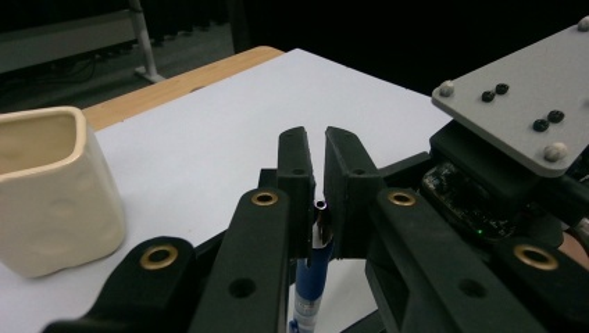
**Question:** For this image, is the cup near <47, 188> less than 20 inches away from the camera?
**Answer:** yep

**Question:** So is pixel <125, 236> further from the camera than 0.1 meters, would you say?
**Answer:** yep

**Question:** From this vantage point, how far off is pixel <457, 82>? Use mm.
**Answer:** about 123 millimeters

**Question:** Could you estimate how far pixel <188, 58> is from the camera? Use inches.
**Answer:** about 80.7 inches

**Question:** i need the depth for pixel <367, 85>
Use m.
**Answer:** about 0.551 meters

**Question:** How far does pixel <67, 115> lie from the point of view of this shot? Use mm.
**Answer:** about 239 millimeters

